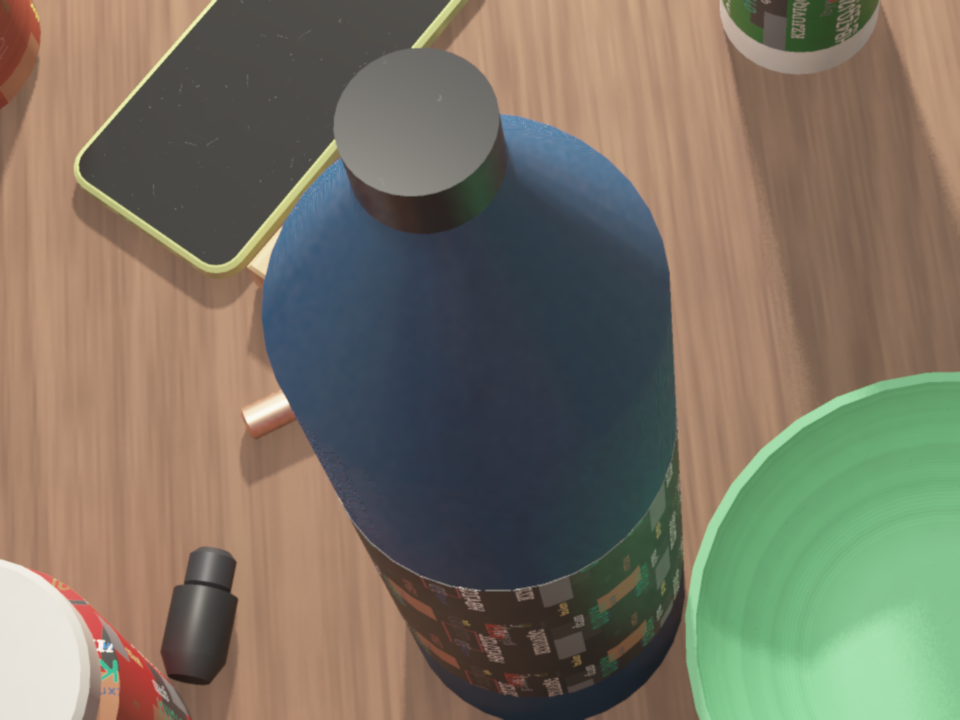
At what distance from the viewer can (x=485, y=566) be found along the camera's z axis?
1.599ft

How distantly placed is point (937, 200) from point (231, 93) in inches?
9.60

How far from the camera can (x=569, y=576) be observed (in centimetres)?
50.7

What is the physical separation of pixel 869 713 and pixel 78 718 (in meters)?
0.240

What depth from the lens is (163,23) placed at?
2.486 ft

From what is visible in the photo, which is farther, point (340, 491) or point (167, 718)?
point (167, 718)

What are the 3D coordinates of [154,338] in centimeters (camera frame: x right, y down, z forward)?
(-11.0, -0.7, 71.2)

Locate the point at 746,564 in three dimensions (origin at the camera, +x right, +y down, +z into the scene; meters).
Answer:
(0.081, 0.062, 0.640)

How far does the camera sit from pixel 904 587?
65.0 cm

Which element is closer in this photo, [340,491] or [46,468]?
[340,491]

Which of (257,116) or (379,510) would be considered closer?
(379,510)

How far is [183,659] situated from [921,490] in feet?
0.768

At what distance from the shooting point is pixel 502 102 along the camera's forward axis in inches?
28.80

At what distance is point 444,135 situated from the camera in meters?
0.377

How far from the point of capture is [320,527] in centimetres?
68.1

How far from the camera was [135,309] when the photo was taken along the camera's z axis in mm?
717

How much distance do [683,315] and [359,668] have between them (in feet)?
0.513
